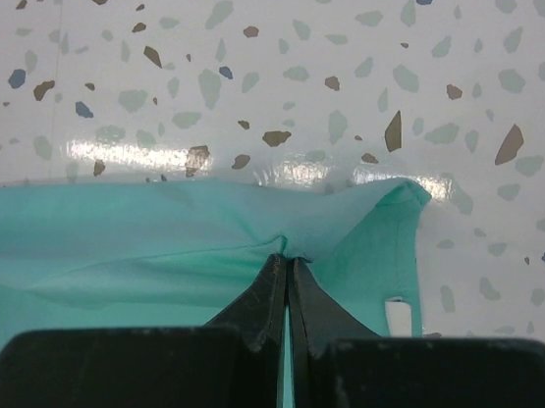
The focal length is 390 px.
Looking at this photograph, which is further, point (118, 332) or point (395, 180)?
point (395, 180)

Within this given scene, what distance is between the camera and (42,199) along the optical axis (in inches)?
11.25

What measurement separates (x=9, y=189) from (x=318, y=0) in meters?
0.260

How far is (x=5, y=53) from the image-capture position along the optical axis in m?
0.294

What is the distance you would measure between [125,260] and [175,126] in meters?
0.099

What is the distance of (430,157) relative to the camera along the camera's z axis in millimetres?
250

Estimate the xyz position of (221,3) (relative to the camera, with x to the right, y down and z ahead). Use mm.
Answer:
(-35, -137, 268)

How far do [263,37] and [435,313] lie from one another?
0.721 feet

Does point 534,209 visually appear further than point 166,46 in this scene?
No

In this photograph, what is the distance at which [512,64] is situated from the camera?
0.240 m

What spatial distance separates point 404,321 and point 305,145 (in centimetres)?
13.6

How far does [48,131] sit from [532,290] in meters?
0.357

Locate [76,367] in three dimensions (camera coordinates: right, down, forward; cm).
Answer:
(-1.6, 1.4, 3.2)

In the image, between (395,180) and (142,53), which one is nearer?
(395,180)

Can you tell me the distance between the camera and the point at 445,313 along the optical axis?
252 mm

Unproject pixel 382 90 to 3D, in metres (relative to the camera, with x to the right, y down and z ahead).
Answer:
(0.072, -0.075, 0.253)

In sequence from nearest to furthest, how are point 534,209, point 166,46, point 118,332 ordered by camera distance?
1. point 118,332
2. point 534,209
3. point 166,46

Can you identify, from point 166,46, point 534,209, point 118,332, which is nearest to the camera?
point 118,332

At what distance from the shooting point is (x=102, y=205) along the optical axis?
0.279 meters

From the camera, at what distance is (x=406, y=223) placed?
25.3 cm

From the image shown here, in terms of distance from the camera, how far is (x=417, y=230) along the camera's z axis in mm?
253

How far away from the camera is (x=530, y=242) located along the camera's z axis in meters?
0.242

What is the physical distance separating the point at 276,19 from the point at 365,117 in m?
0.089
